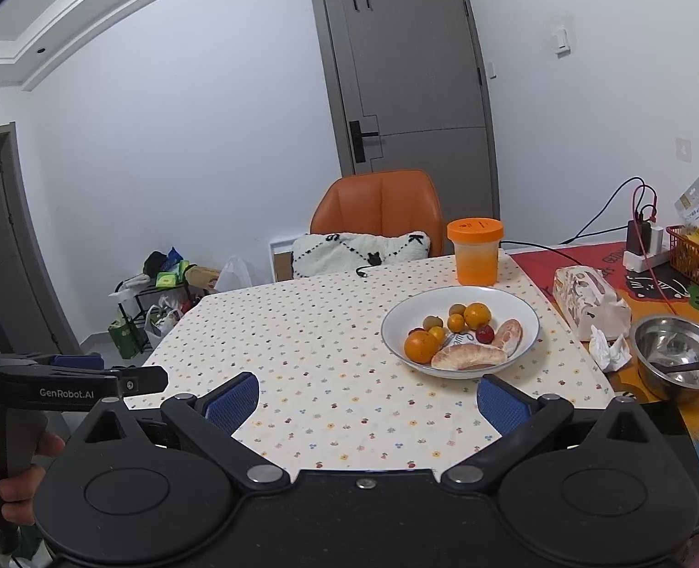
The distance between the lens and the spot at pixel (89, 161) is 69.5 inches.
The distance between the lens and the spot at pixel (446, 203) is 73.4 inches.
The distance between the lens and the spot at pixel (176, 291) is 75.1 inches.
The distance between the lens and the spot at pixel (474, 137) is 67.2 inches.
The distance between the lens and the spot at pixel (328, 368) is 17.5 inches.
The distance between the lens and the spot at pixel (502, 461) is 2.3 inches.
